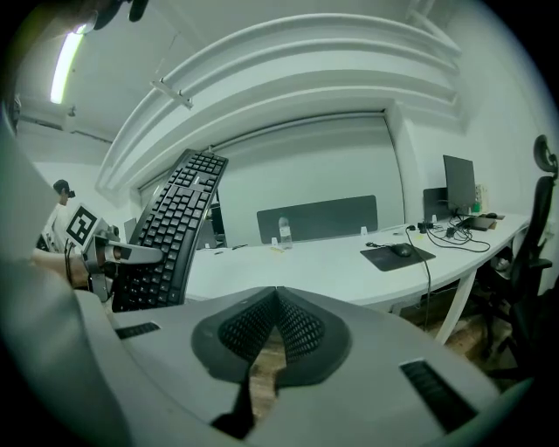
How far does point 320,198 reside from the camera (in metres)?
1.068

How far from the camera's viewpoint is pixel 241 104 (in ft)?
3.009

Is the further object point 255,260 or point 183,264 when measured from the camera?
point 255,260

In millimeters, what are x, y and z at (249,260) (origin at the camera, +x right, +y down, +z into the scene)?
(-161, 211, 685)

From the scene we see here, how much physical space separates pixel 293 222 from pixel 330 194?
0.444 meters

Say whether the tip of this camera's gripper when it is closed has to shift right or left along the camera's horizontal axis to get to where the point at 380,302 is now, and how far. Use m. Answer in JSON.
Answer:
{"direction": "right", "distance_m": 0.268}

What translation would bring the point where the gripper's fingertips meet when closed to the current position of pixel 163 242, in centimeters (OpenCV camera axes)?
(-21.2, -1.3, 9.6)

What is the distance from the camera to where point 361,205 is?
29.84 inches

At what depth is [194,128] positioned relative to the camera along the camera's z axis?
3.462 ft

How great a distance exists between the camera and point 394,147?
2.833 feet

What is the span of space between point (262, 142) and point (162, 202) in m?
1.128

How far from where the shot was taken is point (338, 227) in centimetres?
80.8

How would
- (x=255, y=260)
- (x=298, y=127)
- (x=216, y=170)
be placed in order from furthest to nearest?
1. (x=298, y=127)
2. (x=255, y=260)
3. (x=216, y=170)

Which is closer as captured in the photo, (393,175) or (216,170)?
(216,170)

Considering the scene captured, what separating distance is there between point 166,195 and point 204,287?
37.1 centimetres

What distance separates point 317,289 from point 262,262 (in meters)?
0.340

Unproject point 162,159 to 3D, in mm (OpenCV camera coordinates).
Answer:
(-1376, -734, 1177)

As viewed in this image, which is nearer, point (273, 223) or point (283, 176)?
point (273, 223)

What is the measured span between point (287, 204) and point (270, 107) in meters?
0.824

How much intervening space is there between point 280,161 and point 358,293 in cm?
109.7

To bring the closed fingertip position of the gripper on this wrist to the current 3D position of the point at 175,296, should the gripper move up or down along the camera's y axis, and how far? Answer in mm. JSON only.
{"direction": "down", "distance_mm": 77}

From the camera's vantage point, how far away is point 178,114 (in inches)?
36.64

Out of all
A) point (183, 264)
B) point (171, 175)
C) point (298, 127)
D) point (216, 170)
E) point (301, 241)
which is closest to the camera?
point (183, 264)

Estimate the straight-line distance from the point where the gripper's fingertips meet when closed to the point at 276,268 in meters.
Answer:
0.464

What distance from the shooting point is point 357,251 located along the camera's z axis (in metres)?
0.549

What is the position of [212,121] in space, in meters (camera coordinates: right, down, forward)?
(-0.624, -0.933, 0.989)

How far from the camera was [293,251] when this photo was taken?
72.0 centimetres
